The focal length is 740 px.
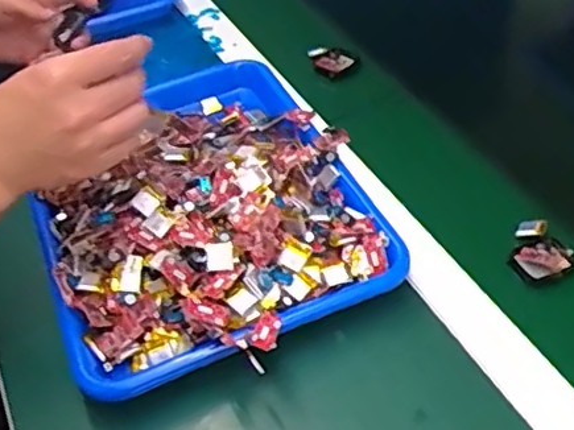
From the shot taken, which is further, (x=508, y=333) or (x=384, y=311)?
(x=508, y=333)

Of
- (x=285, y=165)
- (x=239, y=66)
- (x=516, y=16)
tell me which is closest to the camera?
(x=285, y=165)

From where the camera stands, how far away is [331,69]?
762mm

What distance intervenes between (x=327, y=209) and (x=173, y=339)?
6.13 inches

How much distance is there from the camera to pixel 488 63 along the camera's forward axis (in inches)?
52.84

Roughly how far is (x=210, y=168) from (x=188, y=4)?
0.360m

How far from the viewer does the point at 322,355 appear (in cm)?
52.4

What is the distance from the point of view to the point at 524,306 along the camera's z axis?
53.7cm

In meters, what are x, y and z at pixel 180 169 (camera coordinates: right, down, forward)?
(-0.084, -0.036, 0.587)

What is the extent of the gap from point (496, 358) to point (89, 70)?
0.367 meters

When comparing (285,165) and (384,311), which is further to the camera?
(285,165)

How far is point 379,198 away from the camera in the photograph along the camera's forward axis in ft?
2.024

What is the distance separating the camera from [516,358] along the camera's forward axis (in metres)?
0.594

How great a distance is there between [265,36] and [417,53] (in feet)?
1.317

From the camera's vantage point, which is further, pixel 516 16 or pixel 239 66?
pixel 516 16

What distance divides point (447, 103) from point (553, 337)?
3.092ft

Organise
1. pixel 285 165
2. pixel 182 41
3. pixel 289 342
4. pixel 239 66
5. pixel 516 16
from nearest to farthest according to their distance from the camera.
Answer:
pixel 289 342 < pixel 285 165 < pixel 239 66 < pixel 182 41 < pixel 516 16

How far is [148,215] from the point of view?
563 millimetres

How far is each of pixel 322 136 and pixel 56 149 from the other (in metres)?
0.232

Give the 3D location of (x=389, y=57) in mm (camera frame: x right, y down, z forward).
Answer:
(188, -287, 1346)

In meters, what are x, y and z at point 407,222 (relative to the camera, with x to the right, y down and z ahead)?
(0.101, 0.006, 0.621)

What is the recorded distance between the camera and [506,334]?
1.997 ft

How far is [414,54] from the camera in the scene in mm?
1340
